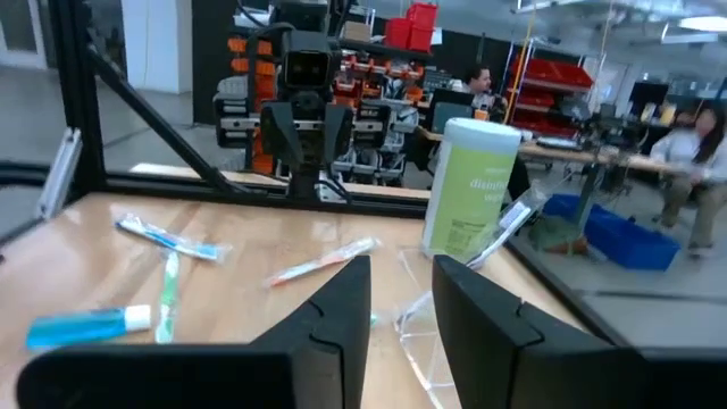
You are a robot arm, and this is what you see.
1. I want to know how far the spot at x=393, y=347 is from the spot at x=625, y=43. (Unit: centimeters) A rough figure will do.
around 548 cm
2. Estimate the camera's range to the spot at x=678, y=233. (Unit: centimeters) A rough figure will do.
around 331 cm
3. Estimate the camera's range to the spot at x=652, y=61. (Unit: centimeters) A rough figure will do.
around 439 cm
4. Camera-to-spot at x=122, y=314 range? (Unit: centimeters) A rough figure will do.
around 35 cm
5. distance camera the spot at x=153, y=63
(Unit: centimeters) A rough figure will do.
around 432 cm
6. Hey, which is nearer the camera, the spot at x=567, y=231 or the spot at x=393, y=347?
the spot at x=393, y=347
7. Say the depth of the spot at x=625, y=43. (Unit: centimeters) A rough figure will do.
around 438 cm
